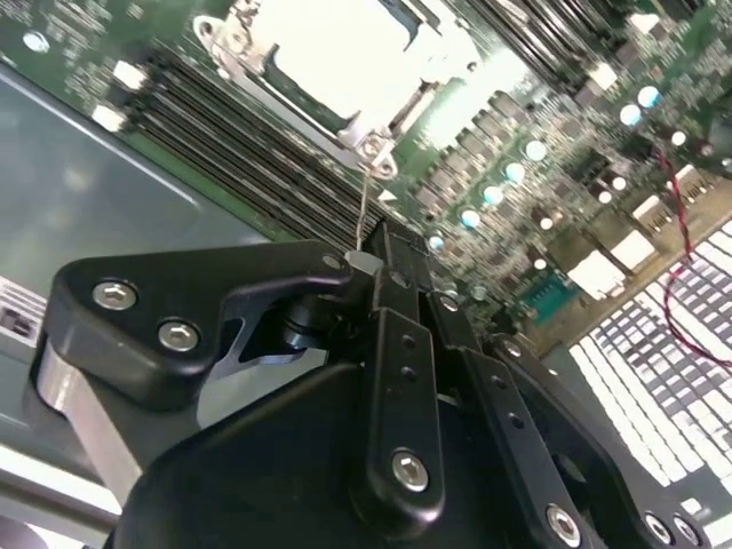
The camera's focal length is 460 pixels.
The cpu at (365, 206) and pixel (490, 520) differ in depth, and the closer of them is pixel (490, 520).
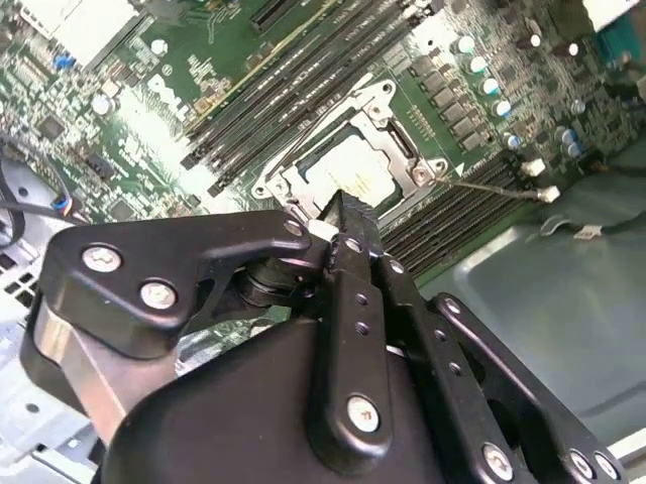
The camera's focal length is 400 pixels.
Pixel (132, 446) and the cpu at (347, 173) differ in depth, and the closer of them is pixel (132, 446).
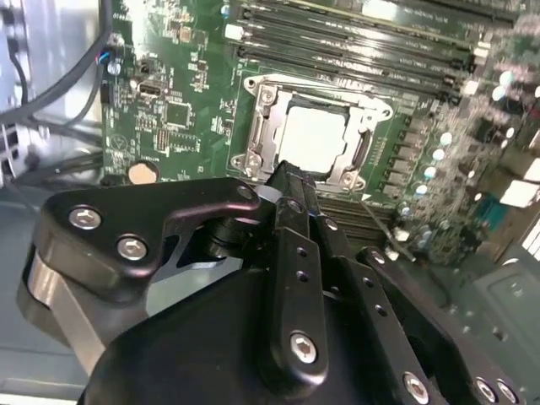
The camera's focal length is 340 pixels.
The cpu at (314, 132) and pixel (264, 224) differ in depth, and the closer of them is pixel (264, 224).
